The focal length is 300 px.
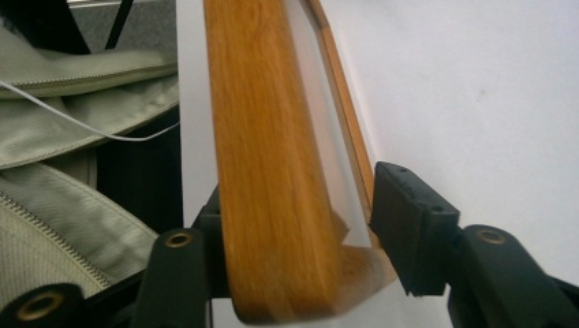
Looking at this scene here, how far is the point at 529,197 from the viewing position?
178 millimetres

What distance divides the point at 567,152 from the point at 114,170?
317 mm

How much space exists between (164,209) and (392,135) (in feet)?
0.562

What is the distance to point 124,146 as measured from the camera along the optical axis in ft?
0.763

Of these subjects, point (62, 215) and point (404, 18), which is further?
point (404, 18)

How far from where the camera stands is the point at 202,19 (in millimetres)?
223

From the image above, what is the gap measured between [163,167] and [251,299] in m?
0.191

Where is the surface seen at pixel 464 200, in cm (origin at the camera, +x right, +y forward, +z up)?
(10.5, 17.7, -2.2)

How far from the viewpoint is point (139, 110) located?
0.255 meters

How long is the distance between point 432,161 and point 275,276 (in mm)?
154

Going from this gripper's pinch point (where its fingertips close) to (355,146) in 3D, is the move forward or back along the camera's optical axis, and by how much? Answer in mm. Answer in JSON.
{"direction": "forward", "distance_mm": 76}

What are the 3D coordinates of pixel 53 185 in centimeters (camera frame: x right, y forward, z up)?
(-14.3, 17.9, -1.3)

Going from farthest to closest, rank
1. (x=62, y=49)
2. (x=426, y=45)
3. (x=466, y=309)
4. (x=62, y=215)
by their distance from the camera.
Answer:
(x=62, y=49)
(x=426, y=45)
(x=62, y=215)
(x=466, y=309)

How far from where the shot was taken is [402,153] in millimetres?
187

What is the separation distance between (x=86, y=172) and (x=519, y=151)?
301mm

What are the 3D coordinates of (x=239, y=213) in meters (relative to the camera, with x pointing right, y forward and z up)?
(-0.011, 0.068, -0.011)

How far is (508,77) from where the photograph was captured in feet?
0.688

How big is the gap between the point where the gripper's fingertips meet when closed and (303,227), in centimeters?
4.8

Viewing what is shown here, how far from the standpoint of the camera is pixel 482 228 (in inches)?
2.69

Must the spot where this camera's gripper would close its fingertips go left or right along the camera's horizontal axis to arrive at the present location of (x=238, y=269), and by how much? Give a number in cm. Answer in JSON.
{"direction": "left", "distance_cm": 2.0}

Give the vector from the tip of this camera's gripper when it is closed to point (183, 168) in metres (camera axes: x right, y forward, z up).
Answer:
(-0.073, 0.069, 0.003)

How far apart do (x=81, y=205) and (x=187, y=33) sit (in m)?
0.139

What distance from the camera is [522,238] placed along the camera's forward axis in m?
0.169

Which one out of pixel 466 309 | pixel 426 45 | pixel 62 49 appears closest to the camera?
pixel 466 309

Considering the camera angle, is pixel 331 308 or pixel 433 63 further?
pixel 433 63

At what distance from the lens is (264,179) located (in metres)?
0.068

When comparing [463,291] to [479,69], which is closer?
[463,291]
